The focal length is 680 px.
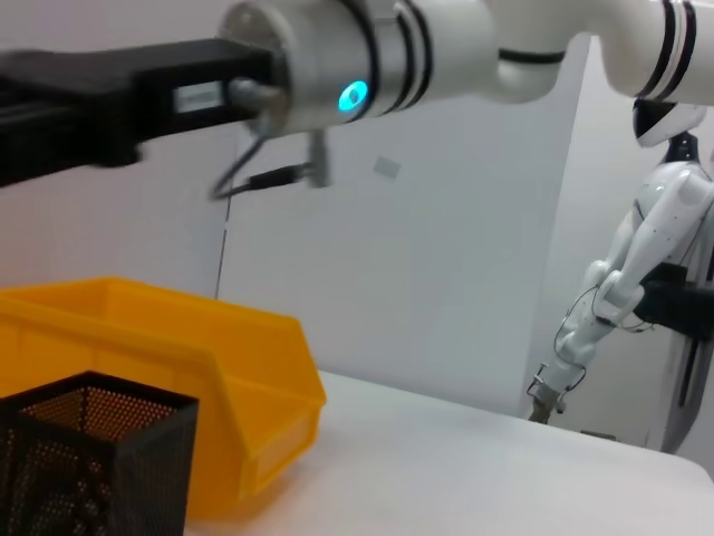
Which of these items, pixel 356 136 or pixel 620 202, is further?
pixel 620 202

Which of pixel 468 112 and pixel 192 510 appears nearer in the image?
pixel 192 510

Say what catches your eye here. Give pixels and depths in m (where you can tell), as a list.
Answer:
- yellow trash can [167, 367]: 0.431 m
- black mesh pen holder [90, 457]

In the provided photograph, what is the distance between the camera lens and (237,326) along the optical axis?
551 mm

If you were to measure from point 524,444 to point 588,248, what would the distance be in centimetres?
186.3

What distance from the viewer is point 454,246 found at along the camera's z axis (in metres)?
0.805

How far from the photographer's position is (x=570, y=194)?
2.411 metres

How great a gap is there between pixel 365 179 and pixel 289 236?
0.119m

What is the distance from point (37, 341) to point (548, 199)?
1.823ft

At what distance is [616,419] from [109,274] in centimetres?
211.0

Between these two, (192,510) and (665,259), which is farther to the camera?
(665,259)

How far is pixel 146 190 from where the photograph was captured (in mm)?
700

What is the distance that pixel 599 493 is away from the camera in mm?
601

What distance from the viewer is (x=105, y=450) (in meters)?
0.295

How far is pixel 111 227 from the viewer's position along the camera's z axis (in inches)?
25.90

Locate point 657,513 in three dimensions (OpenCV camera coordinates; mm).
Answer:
(260, 205, 581)

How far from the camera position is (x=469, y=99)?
78.9 centimetres

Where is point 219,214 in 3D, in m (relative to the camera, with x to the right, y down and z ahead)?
(-0.163, -0.070, 0.852)
